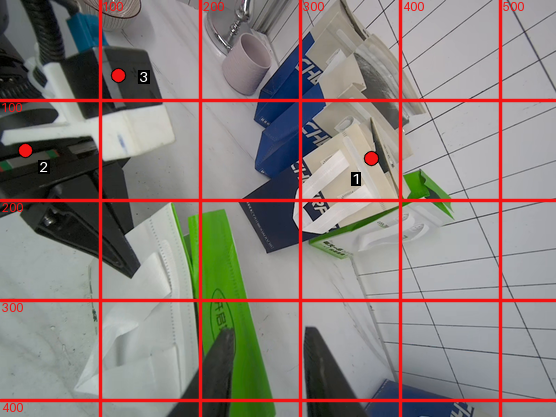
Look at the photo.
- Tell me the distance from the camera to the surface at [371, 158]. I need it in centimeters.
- 31 cm.
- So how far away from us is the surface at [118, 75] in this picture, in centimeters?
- 11 cm.
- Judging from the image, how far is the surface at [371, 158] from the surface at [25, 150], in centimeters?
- 33 cm.
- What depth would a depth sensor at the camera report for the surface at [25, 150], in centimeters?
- 13 cm.
